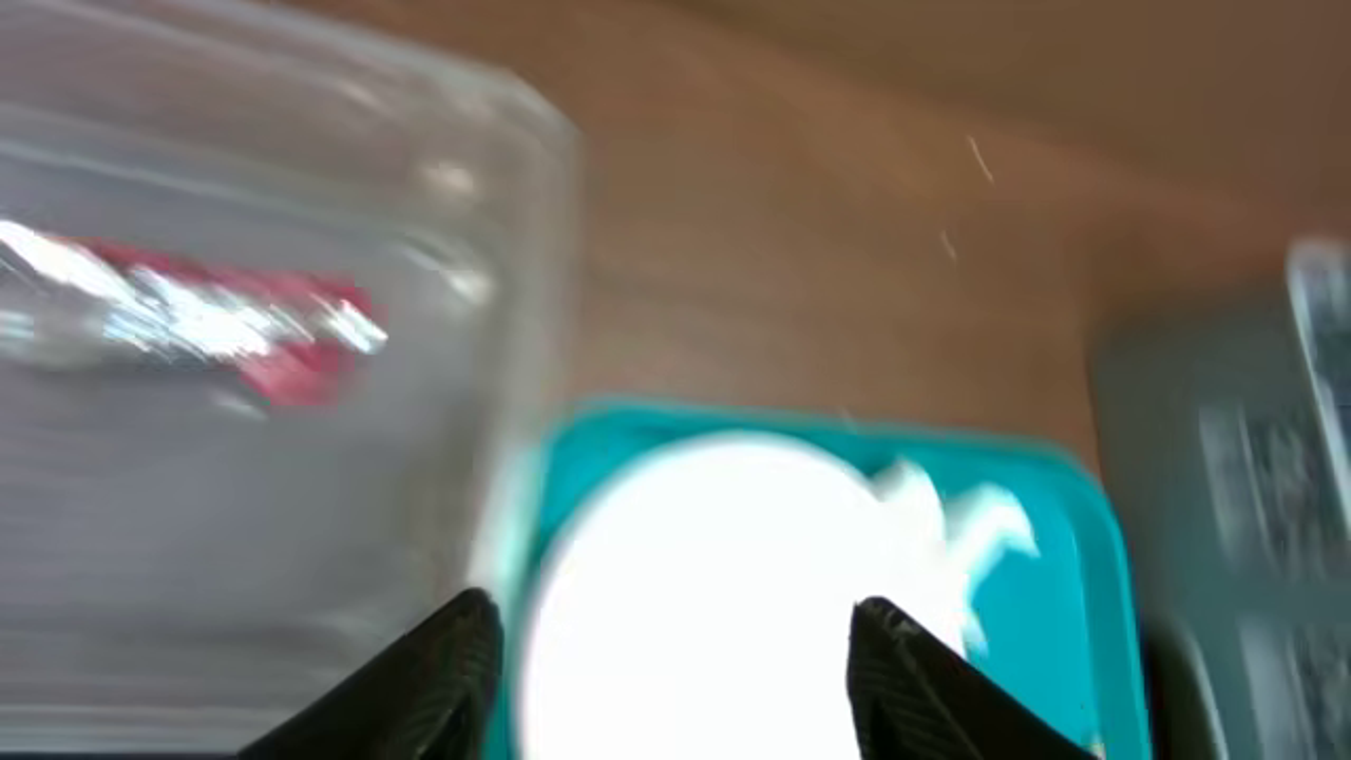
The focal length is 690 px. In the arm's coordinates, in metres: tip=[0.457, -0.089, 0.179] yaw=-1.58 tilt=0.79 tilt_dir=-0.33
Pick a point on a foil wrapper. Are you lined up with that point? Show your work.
Foil wrapper: pixel (106, 302)
Spot straight below the gripper: (531, 595)
Gap right in the image ≈ -0.153 m
Gap up in the image ≈ 0.096 m
Image right, in the arm's axes = (cos(yaw), sin(yaw)) = (cos(-1.58), sin(-1.58)) = (-0.009, -1.000)
Image up, in the arm's axes = (-sin(yaw), cos(yaw)) = (1.000, -0.009)
Move = gap right × image right + gap up × image up = -0.153 × (-0.009, -1.000) + 0.096 × (1.000, -0.009) = (0.097, 0.152) m
New position = tip + move = (0.457, -0.089) + (0.097, 0.152) = (0.554, 0.063) m
Length of the move = √(0.097² + 0.152²) = 0.180 m
Lined up (within 0.02 m)? 0.180 ≥ 0.02, so no
